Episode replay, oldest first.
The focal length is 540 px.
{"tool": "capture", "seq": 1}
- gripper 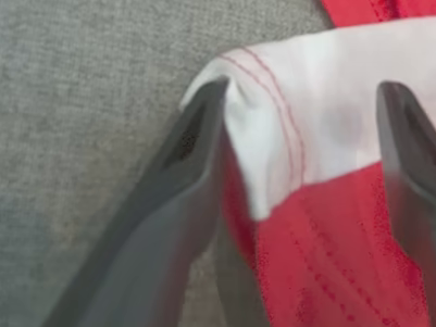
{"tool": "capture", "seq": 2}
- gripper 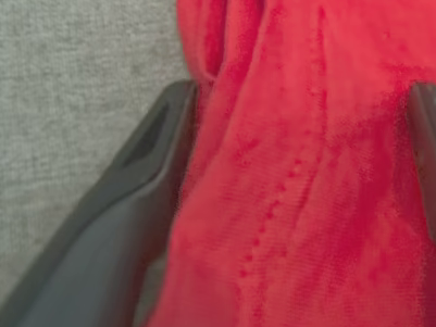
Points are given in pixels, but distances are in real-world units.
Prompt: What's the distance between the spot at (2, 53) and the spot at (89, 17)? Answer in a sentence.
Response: The straight-line distance between the spot at (2, 53) and the spot at (89, 17) is 0.016 m.

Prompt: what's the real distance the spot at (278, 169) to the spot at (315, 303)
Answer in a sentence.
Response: The direct distance between the spot at (278, 169) and the spot at (315, 303) works out to 0.023 m.

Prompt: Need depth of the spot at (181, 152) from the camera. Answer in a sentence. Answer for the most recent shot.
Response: From where the picture was taken, the spot at (181, 152) is about 0.090 m away.

